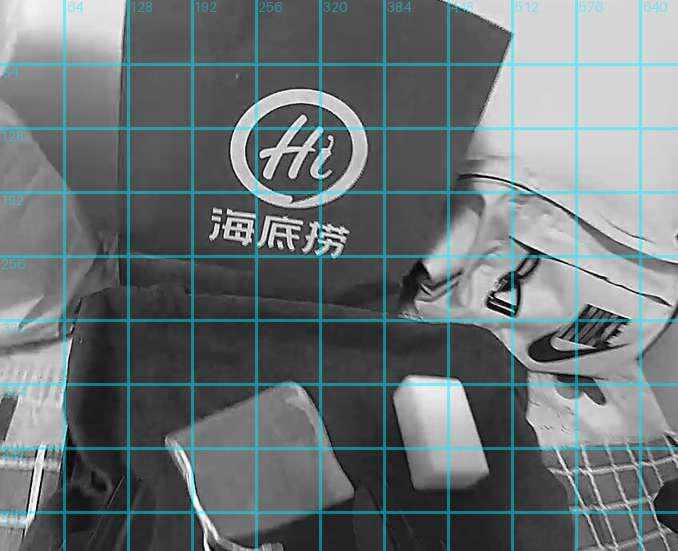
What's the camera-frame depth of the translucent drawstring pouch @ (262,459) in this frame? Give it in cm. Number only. 29.1
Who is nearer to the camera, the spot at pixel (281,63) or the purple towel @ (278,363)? spot at pixel (281,63)
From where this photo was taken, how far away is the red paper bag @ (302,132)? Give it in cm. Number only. 29.4
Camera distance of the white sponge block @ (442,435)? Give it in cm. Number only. 32.6
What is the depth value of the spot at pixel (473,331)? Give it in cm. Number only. 41.4
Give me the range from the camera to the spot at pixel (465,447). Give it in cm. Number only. 32.5
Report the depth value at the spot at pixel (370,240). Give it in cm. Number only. 35.8
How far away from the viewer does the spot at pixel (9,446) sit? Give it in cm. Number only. 24.2
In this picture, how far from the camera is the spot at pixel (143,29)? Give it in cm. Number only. 23.5
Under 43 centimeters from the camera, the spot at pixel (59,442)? yes
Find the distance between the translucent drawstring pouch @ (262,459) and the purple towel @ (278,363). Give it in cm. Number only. 8.5
